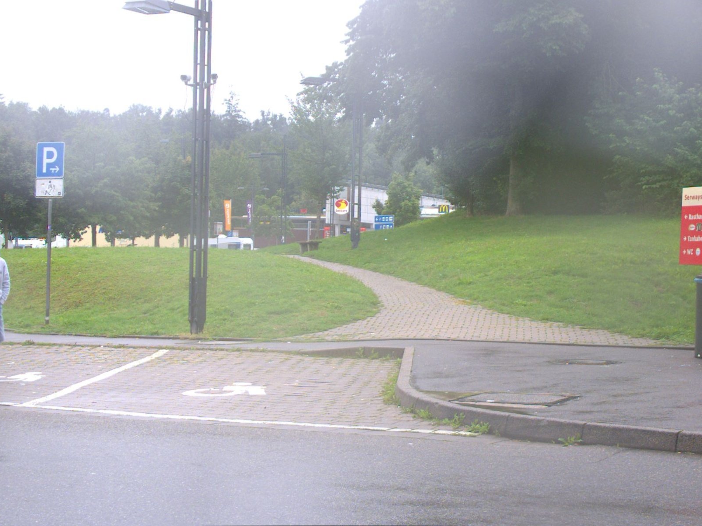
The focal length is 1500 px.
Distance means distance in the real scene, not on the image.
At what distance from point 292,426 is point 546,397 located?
8.01ft

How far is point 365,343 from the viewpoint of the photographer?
797 inches

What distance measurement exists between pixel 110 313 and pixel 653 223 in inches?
683

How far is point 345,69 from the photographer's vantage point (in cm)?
4560

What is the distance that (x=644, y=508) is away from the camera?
8.71m

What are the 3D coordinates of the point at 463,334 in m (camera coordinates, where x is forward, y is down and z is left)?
(21.44, 1.01, -1.60)

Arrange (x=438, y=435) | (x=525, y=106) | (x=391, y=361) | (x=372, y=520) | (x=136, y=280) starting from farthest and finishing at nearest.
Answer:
(x=525, y=106) > (x=136, y=280) > (x=391, y=361) > (x=438, y=435) > (x=372, y=520)

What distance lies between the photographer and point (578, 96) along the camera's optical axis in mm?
50232

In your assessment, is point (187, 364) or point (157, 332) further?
point (157, 332)

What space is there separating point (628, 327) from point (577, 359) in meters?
4.49

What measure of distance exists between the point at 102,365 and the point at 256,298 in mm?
7073

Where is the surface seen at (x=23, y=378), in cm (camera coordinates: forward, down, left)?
(1728, 133, 377)

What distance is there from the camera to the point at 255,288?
26.7m

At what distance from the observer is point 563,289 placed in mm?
27554

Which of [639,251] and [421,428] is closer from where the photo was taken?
[421,428]

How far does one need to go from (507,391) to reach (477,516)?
5.67 metres

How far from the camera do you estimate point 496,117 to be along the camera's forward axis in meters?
51.1

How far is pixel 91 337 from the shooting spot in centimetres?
2341

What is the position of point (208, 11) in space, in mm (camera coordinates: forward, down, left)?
(22891, -3815, 2169)

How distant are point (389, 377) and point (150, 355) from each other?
4530 millimetres

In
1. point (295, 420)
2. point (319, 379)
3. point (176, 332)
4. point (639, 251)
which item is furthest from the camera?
point (639, 251)

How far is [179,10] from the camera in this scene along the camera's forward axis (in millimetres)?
22120

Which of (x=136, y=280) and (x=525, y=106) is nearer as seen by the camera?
(x=136, y=280)
